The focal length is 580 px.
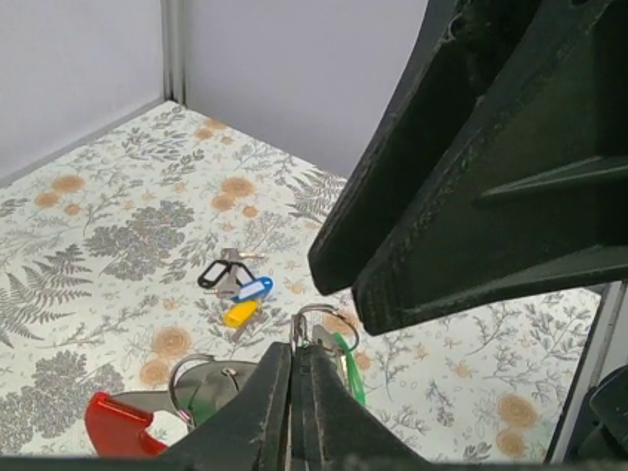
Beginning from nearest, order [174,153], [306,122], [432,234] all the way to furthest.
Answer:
[432,234] < [174,153] < [306,122]

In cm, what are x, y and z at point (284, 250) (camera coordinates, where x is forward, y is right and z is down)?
(71.1, -3.7, 1.9)

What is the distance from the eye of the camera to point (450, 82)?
0.495 ft

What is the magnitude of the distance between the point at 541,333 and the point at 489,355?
8.2cm

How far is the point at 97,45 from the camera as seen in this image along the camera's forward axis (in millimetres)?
824

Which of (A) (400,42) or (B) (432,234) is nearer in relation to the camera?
(B) (432,234)

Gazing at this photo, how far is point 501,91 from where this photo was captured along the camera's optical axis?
121mm

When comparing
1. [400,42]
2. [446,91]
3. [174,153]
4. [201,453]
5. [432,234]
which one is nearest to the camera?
[201,453]

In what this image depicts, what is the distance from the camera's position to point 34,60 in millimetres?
743

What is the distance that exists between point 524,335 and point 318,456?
63.2 cm

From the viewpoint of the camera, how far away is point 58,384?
20.67 inches

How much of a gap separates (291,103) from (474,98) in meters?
0.763

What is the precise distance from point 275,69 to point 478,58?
0.764 meters

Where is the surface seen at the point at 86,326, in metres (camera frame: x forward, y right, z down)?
(0.581, -0.233, 0.093)

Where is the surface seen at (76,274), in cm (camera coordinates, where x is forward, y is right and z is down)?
(63.4, -26.4, 4.3)

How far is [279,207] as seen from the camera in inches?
30.48

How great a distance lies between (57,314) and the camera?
1.928ft

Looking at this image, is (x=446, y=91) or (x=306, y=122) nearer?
(x=446, y=91)

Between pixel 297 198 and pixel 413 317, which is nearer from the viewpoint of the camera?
pixel 413 317

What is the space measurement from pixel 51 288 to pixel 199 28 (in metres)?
0.495

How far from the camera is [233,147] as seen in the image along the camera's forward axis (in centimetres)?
87.2

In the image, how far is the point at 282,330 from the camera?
613 mm

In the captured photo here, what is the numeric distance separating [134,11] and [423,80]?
0.818 metres
